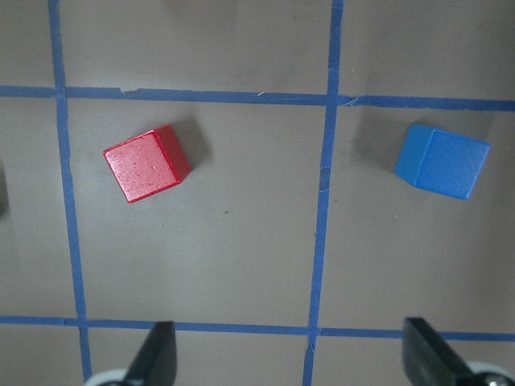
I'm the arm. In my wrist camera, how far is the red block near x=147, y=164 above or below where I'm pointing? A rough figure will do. Shift 6 cm up to line up.
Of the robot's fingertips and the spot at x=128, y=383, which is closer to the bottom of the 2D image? The spot at x=128, y=383 is nearer the bottom of the 2D image than the robot's fingertips.
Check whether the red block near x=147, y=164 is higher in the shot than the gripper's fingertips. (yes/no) Yes.
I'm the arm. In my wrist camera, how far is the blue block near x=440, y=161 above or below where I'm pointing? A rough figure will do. Shift 7 cm up to line up.
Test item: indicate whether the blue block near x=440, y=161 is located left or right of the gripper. Hmm, right.
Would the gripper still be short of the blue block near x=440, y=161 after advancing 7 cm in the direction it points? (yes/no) Yes.
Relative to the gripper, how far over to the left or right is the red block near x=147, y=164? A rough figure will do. 10 cm left to line up with the red block near x=147, y=164.
